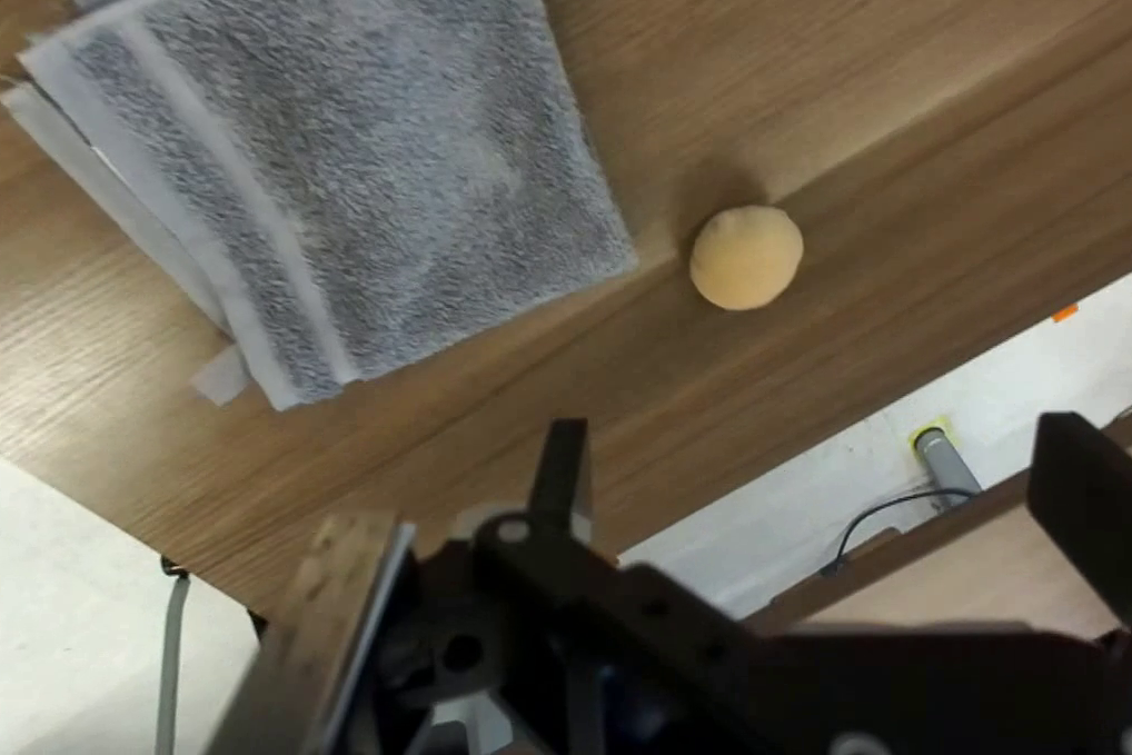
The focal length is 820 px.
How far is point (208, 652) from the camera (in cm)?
141.8
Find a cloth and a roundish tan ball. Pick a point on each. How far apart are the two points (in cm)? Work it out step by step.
Cloth: pixel (389, 166), depth ≈ 30.5 cm
Roundish tan ball: pixel (746, 257), depth ≈ 35.6 cm
Difference in the image plane ≈ 14.0 cm
Depth difference = 35.6 - 30.5 = 5.1 cm
Total distance = √(difference in the image plane² + depth difference²) = √(14.0² + 5.1²) = 14.9 cm
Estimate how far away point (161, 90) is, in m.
0.275
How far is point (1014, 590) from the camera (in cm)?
41.8
